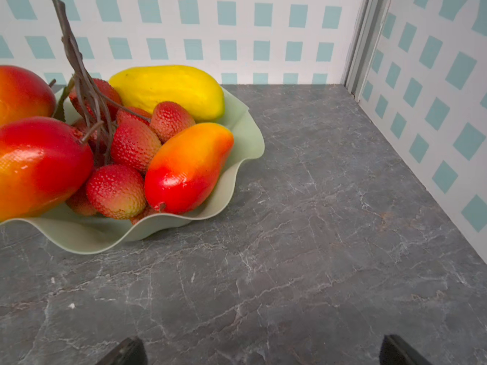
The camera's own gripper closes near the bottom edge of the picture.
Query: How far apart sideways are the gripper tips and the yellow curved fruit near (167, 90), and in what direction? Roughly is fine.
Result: 9 centimeters to the left
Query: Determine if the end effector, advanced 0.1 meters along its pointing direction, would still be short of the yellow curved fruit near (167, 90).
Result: yes
